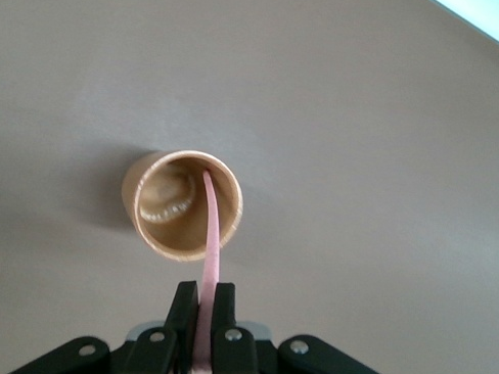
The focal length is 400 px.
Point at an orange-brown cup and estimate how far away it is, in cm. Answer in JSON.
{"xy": [164, 196], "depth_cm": 37.7}
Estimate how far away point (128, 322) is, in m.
0.39
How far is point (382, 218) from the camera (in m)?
0.48
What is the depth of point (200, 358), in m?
0.13
